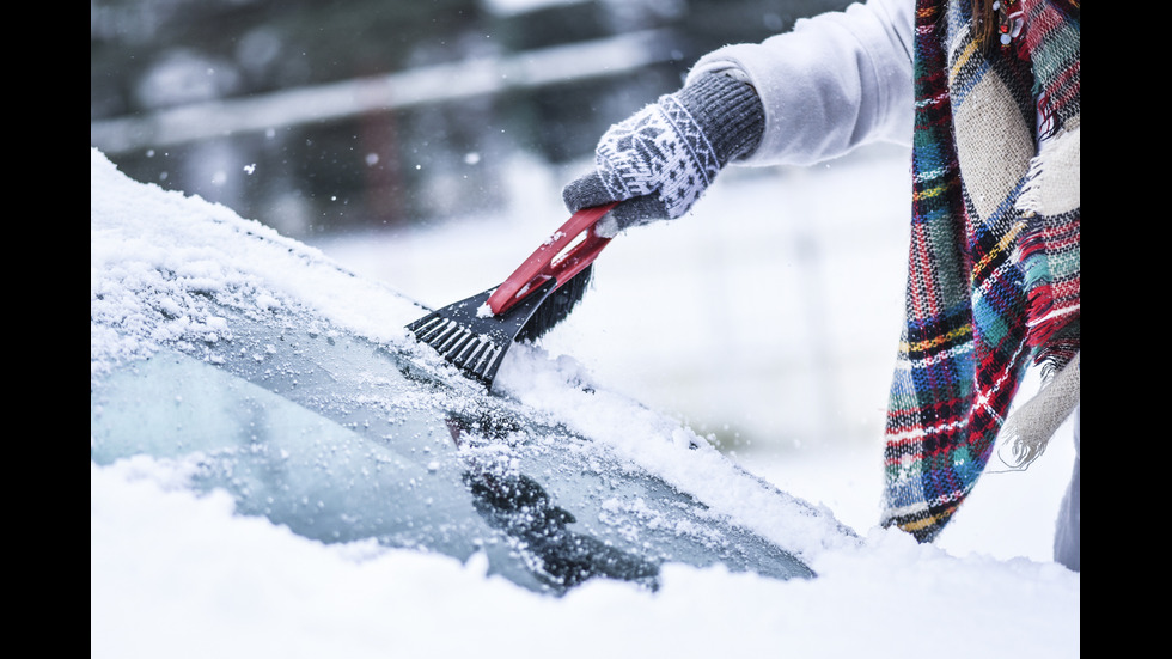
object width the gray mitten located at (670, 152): 89 millimetres
